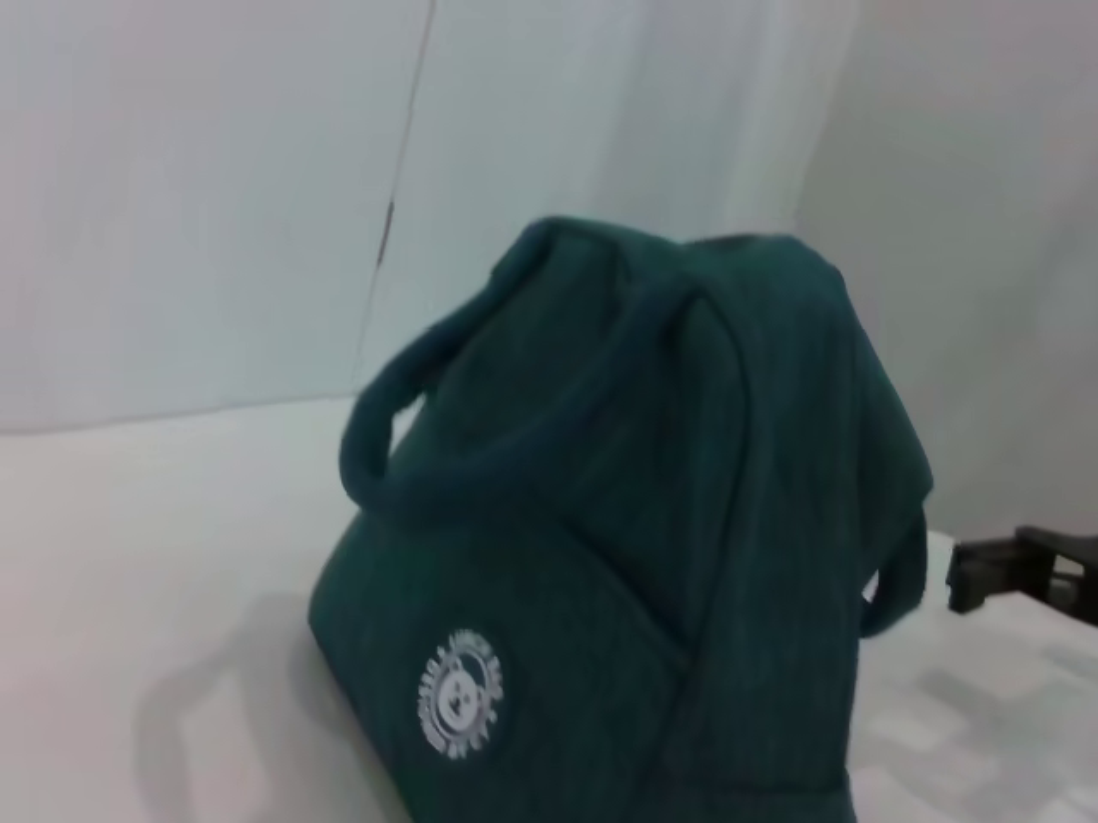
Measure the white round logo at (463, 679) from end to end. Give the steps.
Real span ≈ 3.8 cm
Endpoints: (443, 754), (476, 633)
Apparent span = √((476 − 443)² + (754 − 633)²) = 125 px
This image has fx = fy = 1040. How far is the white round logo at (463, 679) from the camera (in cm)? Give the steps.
Distance from the camera = focal length × real span / apparent span = 1040 × 3.8 / 125 = 31.6 cm
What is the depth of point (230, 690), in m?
0.38
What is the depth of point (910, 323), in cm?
146.6
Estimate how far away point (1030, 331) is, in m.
1.42
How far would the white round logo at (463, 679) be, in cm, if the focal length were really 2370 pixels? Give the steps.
Distance from the camera = focal length × real span / apparent span = 2370 × 3.8 / 125 = 72.0 cm
